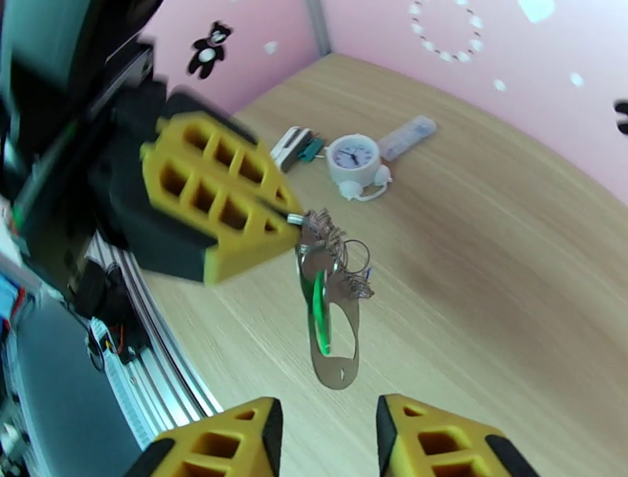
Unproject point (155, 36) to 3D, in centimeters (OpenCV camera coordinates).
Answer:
(-36.9, -45.5, 51.9)

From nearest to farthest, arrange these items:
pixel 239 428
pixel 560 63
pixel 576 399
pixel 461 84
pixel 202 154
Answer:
pixel 239 428 → pixel 202 154 → pixel 576 399 → pixel 560 63 → pixel 461 84

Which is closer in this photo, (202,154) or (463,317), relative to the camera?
(202,154)

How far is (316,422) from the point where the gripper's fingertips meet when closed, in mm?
313

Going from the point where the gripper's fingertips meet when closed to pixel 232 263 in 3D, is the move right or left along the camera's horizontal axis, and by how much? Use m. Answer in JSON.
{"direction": "left", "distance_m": 0.034}

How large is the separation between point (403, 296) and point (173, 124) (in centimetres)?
37.0

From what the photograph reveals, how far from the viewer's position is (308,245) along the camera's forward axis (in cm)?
13.0

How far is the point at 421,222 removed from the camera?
0.469m

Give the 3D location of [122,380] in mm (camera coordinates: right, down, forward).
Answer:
(-333, 217, 421)

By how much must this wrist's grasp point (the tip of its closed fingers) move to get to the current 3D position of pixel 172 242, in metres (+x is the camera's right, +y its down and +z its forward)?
(-0.050, -0.050, 0.004)

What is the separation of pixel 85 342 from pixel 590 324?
0.837 meters

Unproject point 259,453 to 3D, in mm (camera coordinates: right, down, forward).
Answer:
(-15, 47, 63)

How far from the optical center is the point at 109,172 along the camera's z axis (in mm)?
86

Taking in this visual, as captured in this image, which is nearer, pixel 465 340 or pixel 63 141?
pixel 63 141

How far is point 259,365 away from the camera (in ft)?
1.331

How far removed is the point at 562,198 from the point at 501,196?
0.405 feet

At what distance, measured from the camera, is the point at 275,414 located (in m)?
0.085

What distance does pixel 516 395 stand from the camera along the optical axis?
32.0 centimetres

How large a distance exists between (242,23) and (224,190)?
30.07 inches

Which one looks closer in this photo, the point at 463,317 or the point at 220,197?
the point at 220,197

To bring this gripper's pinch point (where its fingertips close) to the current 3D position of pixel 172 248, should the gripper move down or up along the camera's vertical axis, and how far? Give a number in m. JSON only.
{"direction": "up", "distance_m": 0.048}

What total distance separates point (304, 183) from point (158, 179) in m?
0.466

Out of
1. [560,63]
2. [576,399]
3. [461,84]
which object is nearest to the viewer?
[576,399]

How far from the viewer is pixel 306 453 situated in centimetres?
33.8

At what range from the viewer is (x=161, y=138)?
9.5 centimetres

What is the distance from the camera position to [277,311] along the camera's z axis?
1.447 ft

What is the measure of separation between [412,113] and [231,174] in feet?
1.902
